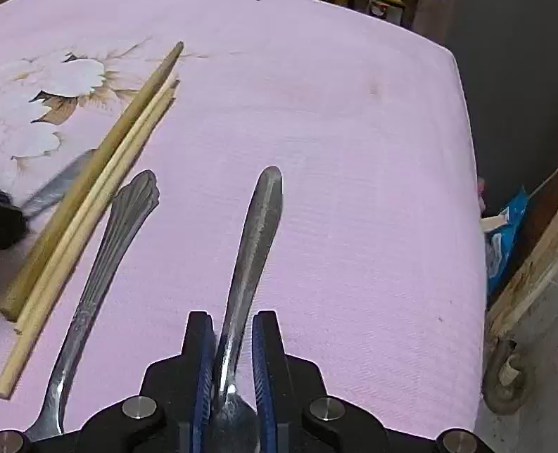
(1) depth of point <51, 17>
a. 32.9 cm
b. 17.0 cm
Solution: a. 32.9 cm
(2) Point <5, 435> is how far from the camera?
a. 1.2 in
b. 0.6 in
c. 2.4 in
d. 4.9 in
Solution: c. 2.4 in
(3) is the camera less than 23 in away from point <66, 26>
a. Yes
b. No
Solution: a. Yes
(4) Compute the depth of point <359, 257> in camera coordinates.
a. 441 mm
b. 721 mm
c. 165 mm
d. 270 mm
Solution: c. 165 mm
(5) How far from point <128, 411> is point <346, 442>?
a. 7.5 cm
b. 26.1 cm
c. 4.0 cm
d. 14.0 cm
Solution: c. 4.0 cm
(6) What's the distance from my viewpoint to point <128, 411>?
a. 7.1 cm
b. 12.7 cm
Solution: a. 7.1 cm
